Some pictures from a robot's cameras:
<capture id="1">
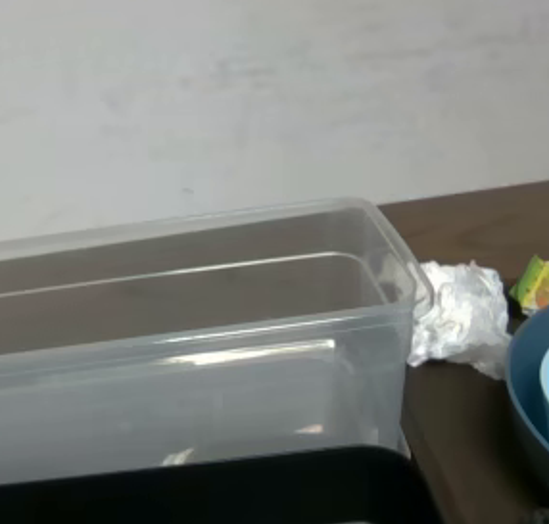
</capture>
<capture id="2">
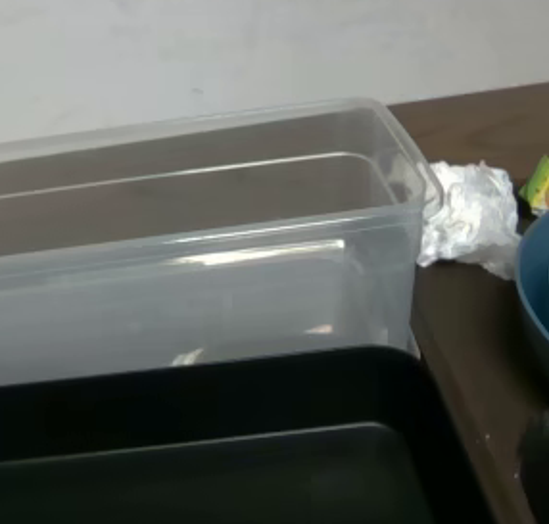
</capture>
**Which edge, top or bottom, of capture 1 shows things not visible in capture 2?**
top

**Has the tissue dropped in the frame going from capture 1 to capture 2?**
no

